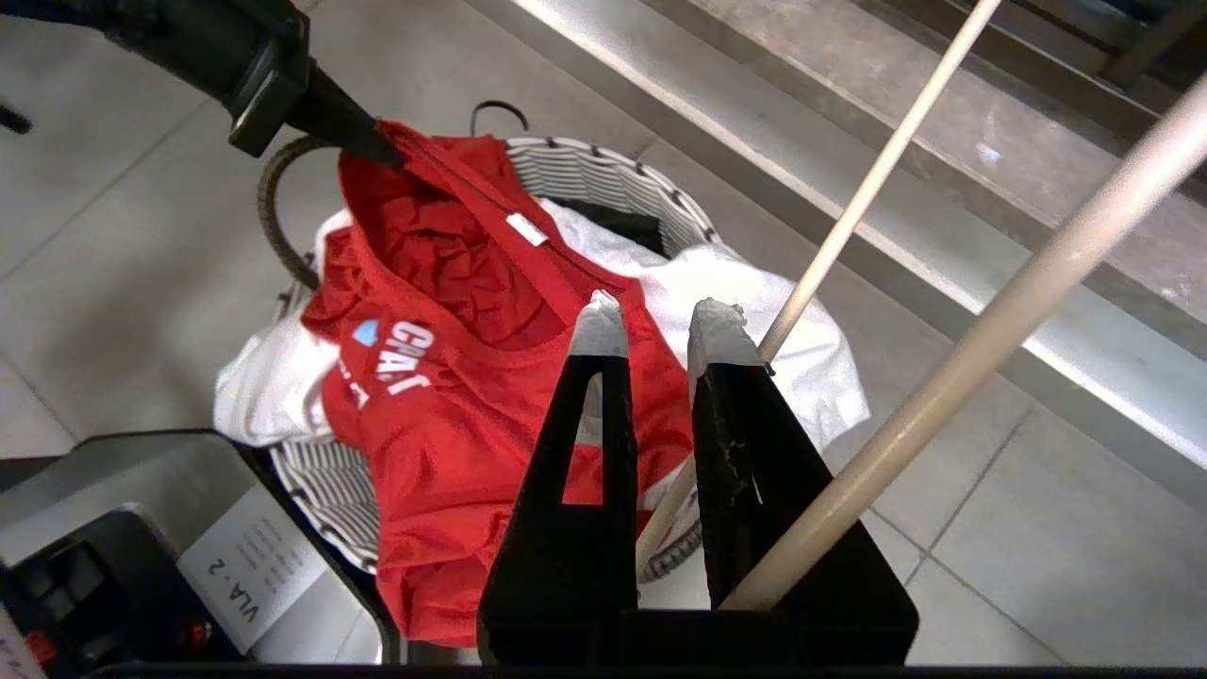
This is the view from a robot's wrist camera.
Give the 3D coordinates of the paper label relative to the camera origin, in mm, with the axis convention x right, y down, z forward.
(-294, 187, 511)
